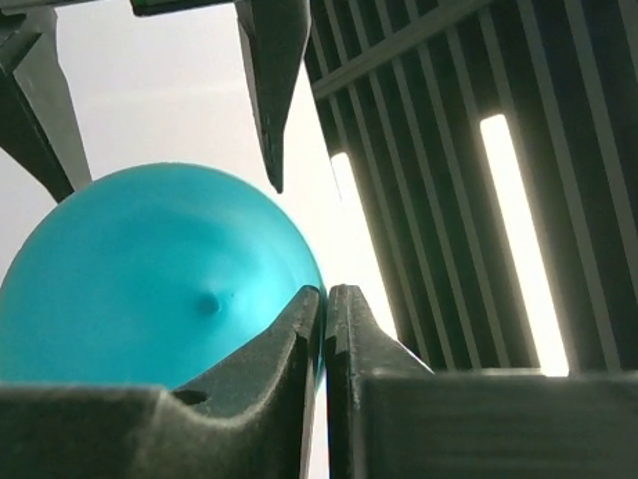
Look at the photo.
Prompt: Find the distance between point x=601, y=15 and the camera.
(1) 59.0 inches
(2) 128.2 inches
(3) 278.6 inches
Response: (1)

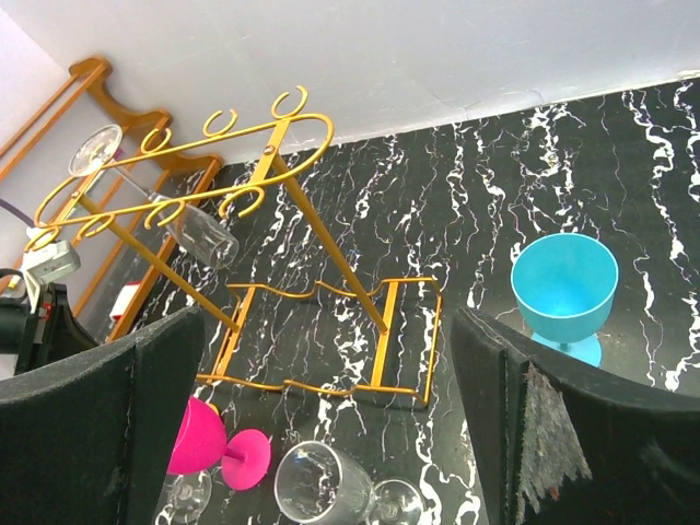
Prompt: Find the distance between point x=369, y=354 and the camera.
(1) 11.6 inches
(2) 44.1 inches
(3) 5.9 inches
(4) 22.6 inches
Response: (4)

